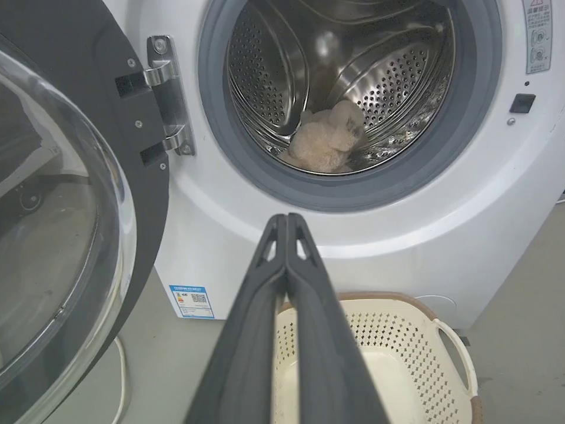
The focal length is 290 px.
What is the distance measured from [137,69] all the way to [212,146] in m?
0.127

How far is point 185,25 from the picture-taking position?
0.296 meters

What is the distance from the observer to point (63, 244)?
0.279m

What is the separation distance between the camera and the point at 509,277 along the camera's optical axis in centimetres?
69.3

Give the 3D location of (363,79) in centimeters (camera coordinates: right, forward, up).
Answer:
(18.9, 65.7, 31.2)

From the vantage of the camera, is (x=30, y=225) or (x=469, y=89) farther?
(x=469, y=89)

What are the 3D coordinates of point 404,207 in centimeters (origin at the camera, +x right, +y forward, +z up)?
(17.7, 41.3, 0.6)

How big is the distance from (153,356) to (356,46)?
78.1cm

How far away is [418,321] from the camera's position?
48.8 cm

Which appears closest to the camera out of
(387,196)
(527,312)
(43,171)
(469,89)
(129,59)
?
(43,171)

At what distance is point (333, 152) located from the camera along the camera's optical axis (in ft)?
1.688

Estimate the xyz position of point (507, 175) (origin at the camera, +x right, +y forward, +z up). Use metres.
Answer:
(0.292, 0.353, 0.047)

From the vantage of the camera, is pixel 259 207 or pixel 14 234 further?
pixel 259 207

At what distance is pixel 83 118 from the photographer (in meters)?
0.177

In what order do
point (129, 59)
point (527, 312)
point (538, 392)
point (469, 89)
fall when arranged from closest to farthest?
point (129, 59), point (469, 89), point (538, 392), point (527, 312)

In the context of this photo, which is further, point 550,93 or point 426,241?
point 426,241

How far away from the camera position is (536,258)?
73.3 centimetres

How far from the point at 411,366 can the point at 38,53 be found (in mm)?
653

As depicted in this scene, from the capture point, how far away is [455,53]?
315mm

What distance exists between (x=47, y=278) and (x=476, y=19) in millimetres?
487

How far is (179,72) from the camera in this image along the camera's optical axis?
0.326m

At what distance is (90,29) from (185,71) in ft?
0.353

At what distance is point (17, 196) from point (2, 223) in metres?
0.026
